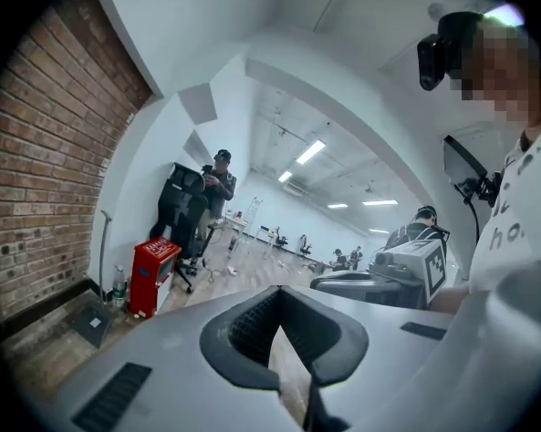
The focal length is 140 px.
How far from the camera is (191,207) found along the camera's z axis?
107.8 cm

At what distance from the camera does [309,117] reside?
233.0 centimetres

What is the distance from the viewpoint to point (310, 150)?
2.93m

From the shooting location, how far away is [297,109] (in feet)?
7.42

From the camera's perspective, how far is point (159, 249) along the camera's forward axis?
77.9 centimetres

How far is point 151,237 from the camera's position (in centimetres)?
106.3

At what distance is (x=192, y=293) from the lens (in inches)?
48.01

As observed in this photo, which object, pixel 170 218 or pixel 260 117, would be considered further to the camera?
pixel 260 117

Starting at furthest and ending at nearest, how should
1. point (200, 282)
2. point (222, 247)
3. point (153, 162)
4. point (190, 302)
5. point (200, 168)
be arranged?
1. point (222, 247)
2. point (200, 168)
3. point (200, 282)
4. point (190, 302)
5. point (153, 162)

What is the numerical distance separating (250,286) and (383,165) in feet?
12.03

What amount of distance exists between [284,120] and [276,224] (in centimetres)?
328.8

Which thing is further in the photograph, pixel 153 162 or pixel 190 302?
pixel 190 302

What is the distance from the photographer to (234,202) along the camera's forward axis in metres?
4.91

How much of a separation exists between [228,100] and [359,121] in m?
1.21

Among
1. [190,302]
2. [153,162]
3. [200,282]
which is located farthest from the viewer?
[200,282]

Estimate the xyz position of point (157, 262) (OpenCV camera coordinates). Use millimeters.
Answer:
(-674, 275, 669)

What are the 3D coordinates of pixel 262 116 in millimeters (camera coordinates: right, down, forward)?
(-202, -2290, 2772)

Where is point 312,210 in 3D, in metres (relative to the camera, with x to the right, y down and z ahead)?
(1.561, -0.191, 4.995)

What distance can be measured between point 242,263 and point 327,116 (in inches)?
112.33

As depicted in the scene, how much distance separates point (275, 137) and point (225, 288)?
11.728 ft

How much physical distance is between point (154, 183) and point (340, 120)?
1.71 metres

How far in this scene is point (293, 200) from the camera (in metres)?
4.98

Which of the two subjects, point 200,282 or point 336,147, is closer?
point 200,282
